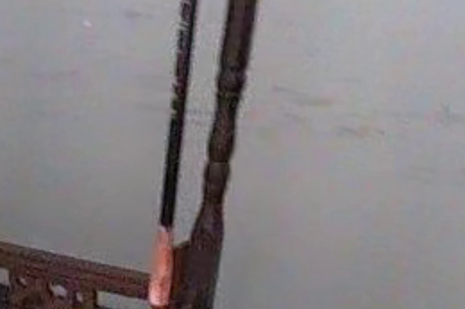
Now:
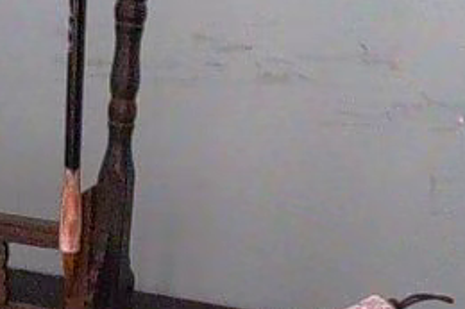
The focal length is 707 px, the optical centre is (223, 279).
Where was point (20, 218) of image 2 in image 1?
[111, 268]
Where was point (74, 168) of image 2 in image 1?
[168, 226]
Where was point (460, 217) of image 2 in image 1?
out of view
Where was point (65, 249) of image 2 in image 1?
[154, 302]
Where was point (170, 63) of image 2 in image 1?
[252, 114]
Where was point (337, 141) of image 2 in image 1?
[414, 196]
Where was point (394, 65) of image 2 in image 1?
out of view
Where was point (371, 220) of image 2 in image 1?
[444, 274]
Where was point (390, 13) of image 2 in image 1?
out of view
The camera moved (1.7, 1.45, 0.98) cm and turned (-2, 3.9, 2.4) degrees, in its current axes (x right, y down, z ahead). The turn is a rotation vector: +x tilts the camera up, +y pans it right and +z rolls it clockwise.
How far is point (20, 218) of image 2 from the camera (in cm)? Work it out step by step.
In image 1: (111, 268)
Lens distortion: small
With the camera's turn undone = (111, 268) rotated by (2, -3.9, -2.4) degrees = (60, 249)
Disparity in x = 60 - 20 = 40 px
Pixels from centre = 60 - 223 = -163 px
Depth = (focal length * move right - pixels from centre * move ahead) / disparity = (707 * 1.7 - (-163) * 0.98) / 40 = (1201.9 - (-159.74)) / 40 = 1361.64 / 40 = 34.0 cm
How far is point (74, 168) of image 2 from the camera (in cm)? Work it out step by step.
In image 1: (168, 226)
Lens distortion: small
With the camera's turn undone = (168, 226) rotated by (2, -3.9, -2.4) degrees = (116, 204)
Disparity in x = 116 - 74 = 42 px
Pixels from centre = 116 - 223 = -107 px
Depth = (focal length * move right - pixels from centre * move ahead) / disparity = (707 * 1.7 - (-107) * 0.98) / 42 = (1201.9 - (-104.86)) / 42 = 1306.76 / 42 = 31.1 cm
